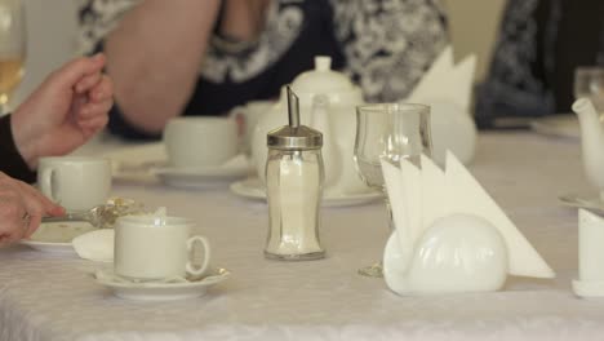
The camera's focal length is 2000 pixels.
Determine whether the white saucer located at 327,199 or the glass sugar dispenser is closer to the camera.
glass sugar dispenser
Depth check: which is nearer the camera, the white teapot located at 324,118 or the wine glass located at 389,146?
wine glass
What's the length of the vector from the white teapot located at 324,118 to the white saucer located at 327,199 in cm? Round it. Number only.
10
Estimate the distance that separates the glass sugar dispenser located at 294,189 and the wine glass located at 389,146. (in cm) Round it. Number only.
11
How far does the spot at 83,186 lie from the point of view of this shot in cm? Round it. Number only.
227
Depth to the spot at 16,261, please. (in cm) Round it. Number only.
203
